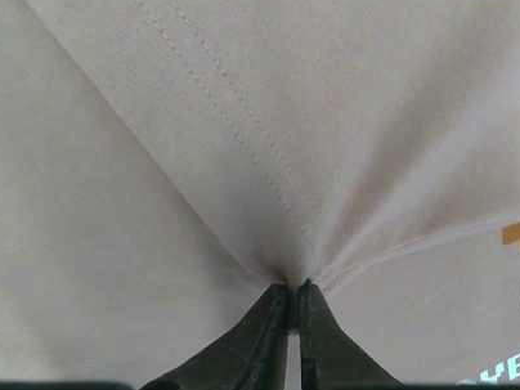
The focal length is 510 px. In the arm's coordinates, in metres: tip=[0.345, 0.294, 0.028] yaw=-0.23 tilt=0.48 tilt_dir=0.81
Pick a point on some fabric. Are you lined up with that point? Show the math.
Fabric: pixel (276, 80)
Going straight down, the gripper lands at: (288, 282)
Error right in the picture ~ -0.002 m
Error up in the picture ~ 0.060 m
Picture right, in the arm's axes = (cos(yaw), sin(yaw)) = (cos(-0.23), sin(-0.23)) = (0.974, -0.228)
Picture up, in the arm's axes = (-sin(yaw), cos(yaw)) = (0.228, 0.974)
Move = error right * picture right + error up * picture up = -0.002 * (0.974, -0.228) + 0.060 * (0.228, 0.974) = (0.012, 0.059) m
Target = tip + move = (0.345, 0.294) + (0.012, 0.059) = (0.357, 0.353) m
Distance to move = sqrt(0.012**2 + 0.059**2) = 0.060 m
Lined up (within 0.02 m)? 0.060 >= 0.02, so no
